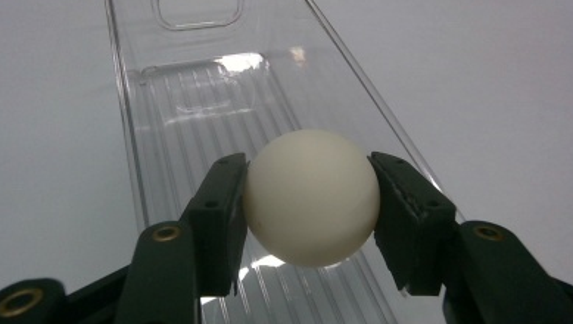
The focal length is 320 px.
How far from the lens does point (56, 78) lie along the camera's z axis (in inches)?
8.24

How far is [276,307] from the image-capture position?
0.15 metres

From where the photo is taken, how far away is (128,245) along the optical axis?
0.527 feet

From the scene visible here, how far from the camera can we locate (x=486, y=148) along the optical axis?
232mm

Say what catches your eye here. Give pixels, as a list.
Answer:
- white ball [308, 198]
- clear bin [186, 93]

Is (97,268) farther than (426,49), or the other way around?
(426,49)

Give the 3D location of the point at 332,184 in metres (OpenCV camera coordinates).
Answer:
(0.009, 0.005, 0.067)

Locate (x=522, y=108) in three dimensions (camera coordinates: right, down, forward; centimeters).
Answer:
(18.9, -4.3, 26.0)

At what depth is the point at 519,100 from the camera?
265mm

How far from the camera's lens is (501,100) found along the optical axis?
0.26 metres

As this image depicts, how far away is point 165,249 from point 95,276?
116 millimetres

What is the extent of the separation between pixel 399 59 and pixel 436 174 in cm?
11.2

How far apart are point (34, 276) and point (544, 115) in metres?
0.36

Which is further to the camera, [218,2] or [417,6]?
[417,6]

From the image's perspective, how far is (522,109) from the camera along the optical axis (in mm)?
259

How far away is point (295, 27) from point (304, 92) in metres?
0.08

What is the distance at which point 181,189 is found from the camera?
0.591 feet

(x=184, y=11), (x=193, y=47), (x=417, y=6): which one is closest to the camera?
(x=193, y=47)
